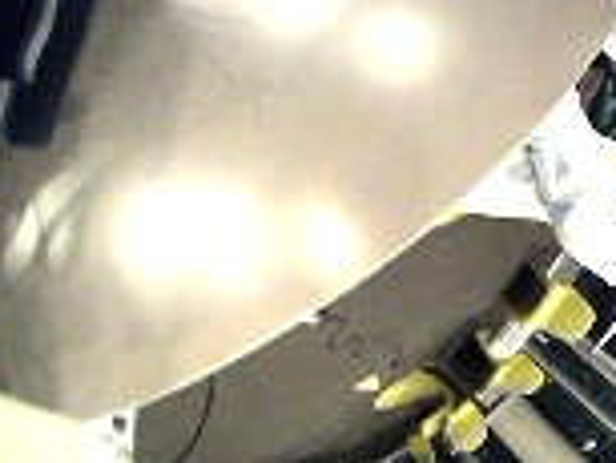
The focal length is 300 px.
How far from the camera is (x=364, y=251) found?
0.448 ft

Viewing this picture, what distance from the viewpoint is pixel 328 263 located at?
0.429 feet

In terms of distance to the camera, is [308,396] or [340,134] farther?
[308,396]

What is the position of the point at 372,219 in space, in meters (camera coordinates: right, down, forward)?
(0.027, -0.005, 0.127)

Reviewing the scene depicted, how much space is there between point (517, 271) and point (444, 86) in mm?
2792

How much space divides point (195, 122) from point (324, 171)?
45 mm

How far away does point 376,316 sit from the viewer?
1590mm

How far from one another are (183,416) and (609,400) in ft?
17.095

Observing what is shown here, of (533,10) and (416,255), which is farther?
(416,255)

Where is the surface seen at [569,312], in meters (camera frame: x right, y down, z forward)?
(2.294, 0.761, 1.987)

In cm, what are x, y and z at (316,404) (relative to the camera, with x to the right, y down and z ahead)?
(-0.1, 113.5, 186.4)

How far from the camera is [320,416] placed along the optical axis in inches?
78.10

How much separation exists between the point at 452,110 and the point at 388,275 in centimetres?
139.6

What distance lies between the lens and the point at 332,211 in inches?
4.59

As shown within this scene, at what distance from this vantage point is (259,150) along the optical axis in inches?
3.67

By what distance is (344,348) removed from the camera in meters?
1.627

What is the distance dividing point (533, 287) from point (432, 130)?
112.79 inches

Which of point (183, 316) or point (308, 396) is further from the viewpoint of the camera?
point (308, 396)

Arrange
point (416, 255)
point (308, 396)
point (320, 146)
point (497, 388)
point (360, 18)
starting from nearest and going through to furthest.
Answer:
point (360, 18), point (320, 146), point (416, 255), point (308, 396), point (497, 388)

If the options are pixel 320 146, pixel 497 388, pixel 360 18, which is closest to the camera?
pixel 360 18

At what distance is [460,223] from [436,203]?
4.991 feet

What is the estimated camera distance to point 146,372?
0.391 ft

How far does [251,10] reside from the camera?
70 millimetres
